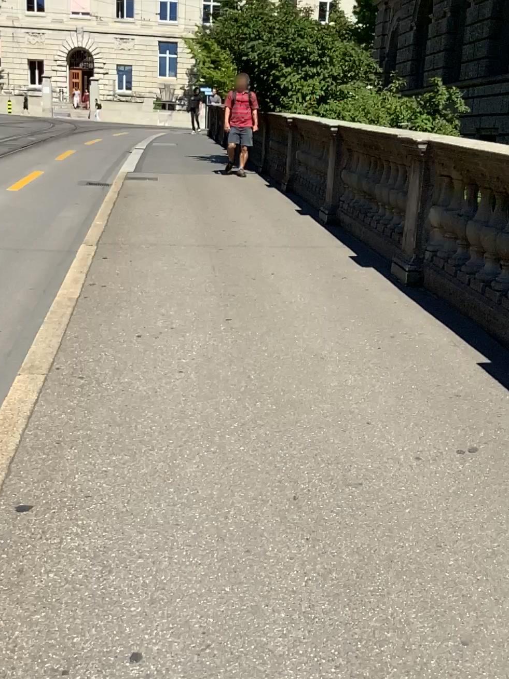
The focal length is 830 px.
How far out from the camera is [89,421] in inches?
140

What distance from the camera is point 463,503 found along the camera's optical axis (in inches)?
115

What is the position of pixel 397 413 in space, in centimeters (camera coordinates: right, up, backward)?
(65, -34, -377)

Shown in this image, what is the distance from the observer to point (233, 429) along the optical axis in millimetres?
3536

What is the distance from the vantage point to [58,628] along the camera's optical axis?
7.12 feet

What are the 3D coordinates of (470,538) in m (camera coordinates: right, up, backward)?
(0.71, -0.65, -2.68)

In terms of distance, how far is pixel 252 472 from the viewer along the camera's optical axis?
315cm

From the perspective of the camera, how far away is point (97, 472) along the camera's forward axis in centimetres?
310

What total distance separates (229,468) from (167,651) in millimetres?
1128

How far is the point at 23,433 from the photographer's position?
342 cm

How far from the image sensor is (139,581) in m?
2.40

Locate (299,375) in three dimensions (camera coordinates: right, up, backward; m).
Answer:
(0.23, -0.18, -4.21)

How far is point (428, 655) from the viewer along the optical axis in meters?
2.11
